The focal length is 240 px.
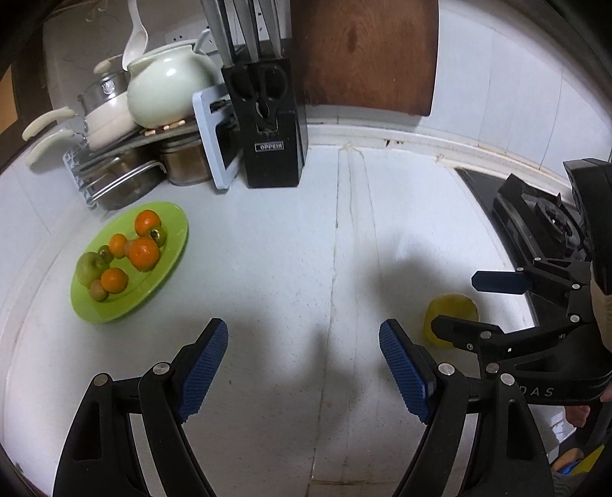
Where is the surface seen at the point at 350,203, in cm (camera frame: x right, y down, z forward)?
(6.3, -6.3, 32.4)

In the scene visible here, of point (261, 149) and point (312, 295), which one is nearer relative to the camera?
point (312, 295)

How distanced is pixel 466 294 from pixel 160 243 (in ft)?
1.237

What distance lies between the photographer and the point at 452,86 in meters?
0.334

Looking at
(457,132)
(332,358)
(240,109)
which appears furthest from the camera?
(457,132)

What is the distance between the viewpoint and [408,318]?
0.660 feet

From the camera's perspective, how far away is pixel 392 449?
0.121 m

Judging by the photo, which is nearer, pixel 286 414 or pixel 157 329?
pixel 286 414

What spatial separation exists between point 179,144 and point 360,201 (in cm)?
30.8

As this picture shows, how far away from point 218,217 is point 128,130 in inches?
10.59

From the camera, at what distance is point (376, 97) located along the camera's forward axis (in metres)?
0.365

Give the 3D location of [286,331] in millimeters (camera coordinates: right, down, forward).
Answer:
(-17, 74, 200)

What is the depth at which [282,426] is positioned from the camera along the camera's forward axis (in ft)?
0.467

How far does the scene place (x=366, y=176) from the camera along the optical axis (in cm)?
37.6

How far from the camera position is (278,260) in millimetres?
258

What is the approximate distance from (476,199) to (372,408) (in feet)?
1.255

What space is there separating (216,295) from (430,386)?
0.706 ft

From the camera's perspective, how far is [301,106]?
325 mm

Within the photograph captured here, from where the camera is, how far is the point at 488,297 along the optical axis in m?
0.206

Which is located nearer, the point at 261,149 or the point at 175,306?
the point at 175,306

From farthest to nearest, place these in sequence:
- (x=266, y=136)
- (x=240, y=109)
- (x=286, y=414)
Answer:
(x=266, y=136)
(x=240, y=109)
(x=286, y=414)

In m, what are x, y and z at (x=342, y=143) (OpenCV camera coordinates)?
(0.078, -0.225, 0.465)

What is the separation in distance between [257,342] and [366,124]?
46.1 centimetres
